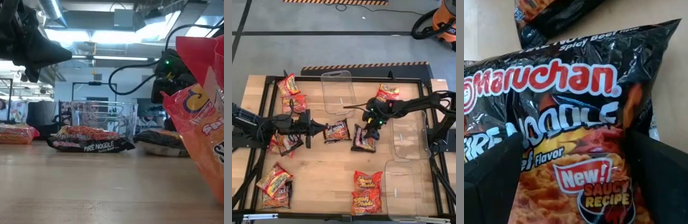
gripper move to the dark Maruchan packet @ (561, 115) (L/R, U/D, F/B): 0.7 centimeters to the left; 2.2 centimeters up; 1.4 centimeters back
